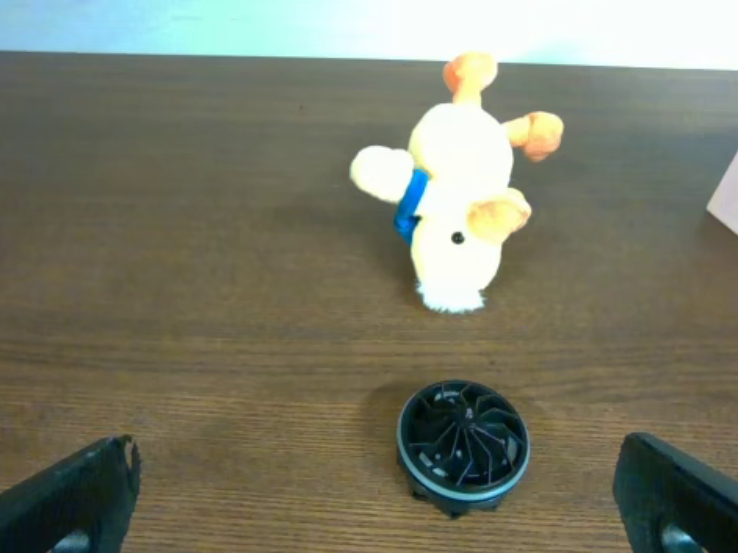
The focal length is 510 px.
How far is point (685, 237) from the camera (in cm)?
32.8
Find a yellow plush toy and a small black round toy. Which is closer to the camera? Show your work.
Yellow plush toy: pixel (445, 179), depth ≈ 27.5 cm
Small black round toy: pixel (463, 431), depth ≈ 19.7 cm
Compare the depths: 19.7 < 27.5
Answer: small black round toy
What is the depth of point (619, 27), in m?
0.52
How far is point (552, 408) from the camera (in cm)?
23.5
